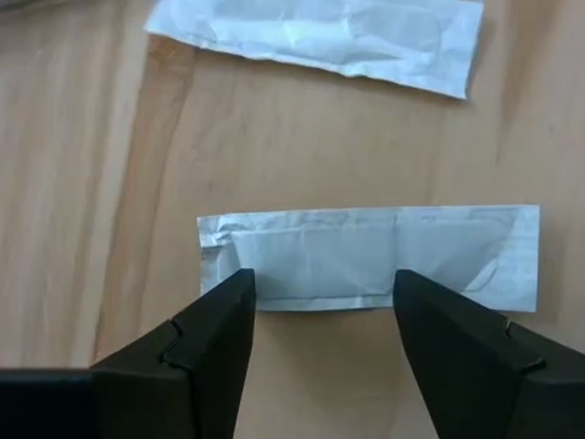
[INFO] distance from fingertips to the flat white paper sachet: 1.8 cm.
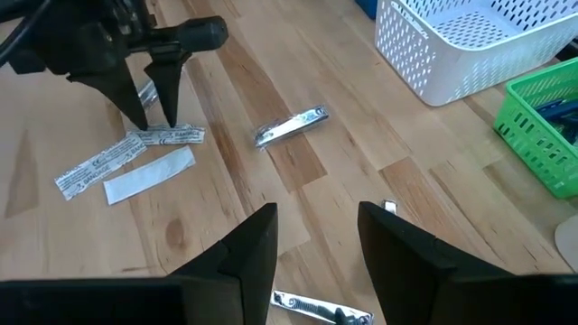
[INFO] distance from fingertips to the silvery tube at pixel (291,127): 20.4 cm.
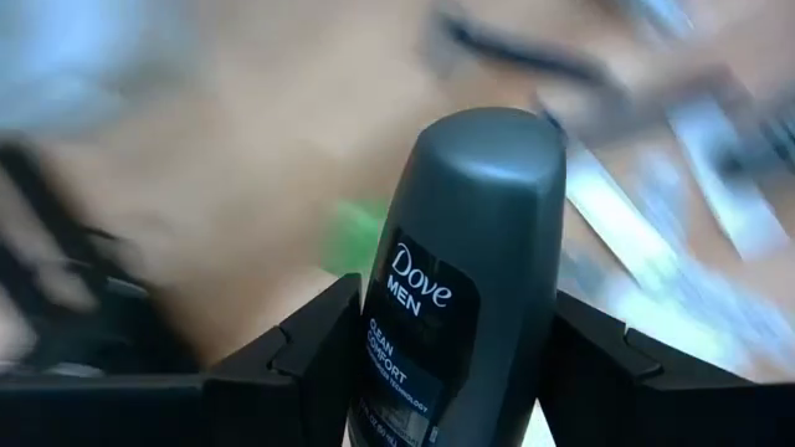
[INFO] distance from fingertips to the dark grey Dove deodorant at pixel (467,268): 4.3 cm.
